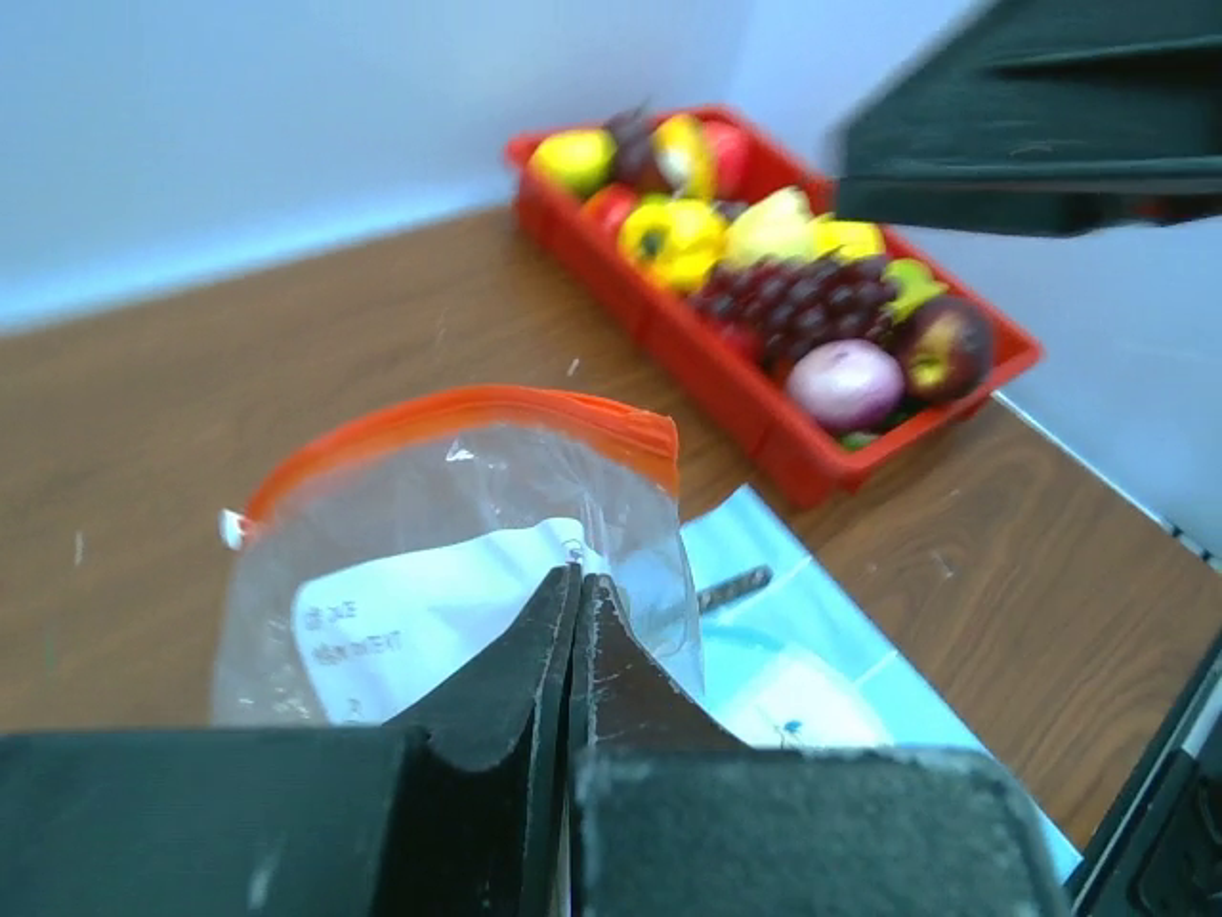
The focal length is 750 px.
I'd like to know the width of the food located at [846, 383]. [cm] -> It's about 7.0 cm across.
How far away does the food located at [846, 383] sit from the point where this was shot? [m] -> About 0.515 m.
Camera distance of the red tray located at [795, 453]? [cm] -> About 53.8 cm.
